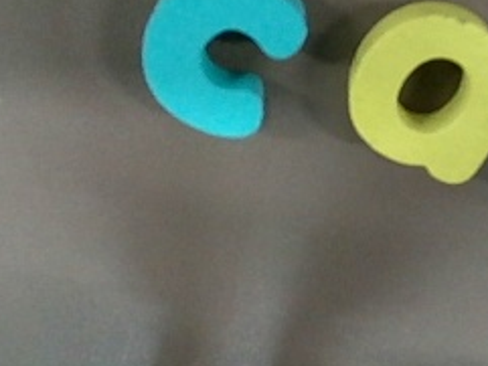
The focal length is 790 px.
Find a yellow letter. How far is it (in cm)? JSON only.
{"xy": [450, 140], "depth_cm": 12.0}
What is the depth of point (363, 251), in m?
0.137
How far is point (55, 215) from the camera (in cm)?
13.5
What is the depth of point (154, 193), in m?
0.133
